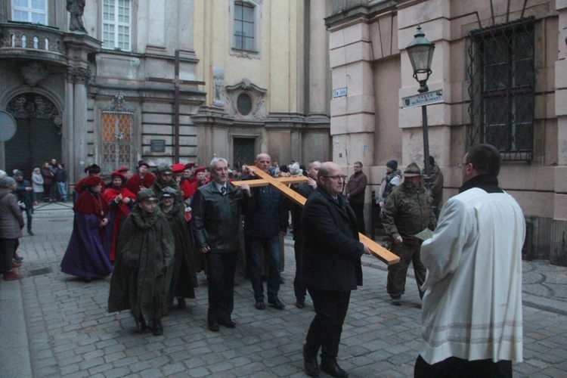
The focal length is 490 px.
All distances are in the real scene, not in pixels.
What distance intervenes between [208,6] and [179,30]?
6.80 ft

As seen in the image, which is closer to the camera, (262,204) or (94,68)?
(262,204)

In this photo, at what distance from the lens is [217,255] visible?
5613 millimetres

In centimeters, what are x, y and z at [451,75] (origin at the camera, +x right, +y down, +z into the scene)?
(355, -239, 1037)

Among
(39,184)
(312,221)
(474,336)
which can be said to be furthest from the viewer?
(39,184)

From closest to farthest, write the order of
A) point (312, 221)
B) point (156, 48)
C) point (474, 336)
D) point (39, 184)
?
point (474, 336) < point (312, 221) < point (39, 184) < point (156, 48)

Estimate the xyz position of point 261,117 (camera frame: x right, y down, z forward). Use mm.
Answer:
(-1172, -3754, 25781)

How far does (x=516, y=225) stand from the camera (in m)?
3.04

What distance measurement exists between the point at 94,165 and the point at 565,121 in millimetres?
8271

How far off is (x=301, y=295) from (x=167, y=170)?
2428 millimetres

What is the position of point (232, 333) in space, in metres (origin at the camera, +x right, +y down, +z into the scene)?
(-0.58, 1.63, 5.55)

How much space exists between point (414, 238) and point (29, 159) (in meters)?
19.0

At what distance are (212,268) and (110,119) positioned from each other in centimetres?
1824

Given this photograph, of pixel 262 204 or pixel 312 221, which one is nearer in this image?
pixel 312 221

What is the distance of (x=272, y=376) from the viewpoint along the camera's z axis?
4.36 meters

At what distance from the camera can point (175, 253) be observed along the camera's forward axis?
6035mm

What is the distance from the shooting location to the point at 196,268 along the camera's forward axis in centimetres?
768

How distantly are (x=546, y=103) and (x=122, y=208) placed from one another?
7794 millimetres

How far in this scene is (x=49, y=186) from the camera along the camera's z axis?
1984cm

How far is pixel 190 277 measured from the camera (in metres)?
6.31

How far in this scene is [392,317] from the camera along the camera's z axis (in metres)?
6.07

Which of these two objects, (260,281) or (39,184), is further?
(39,184)

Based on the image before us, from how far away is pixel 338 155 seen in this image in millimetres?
13070
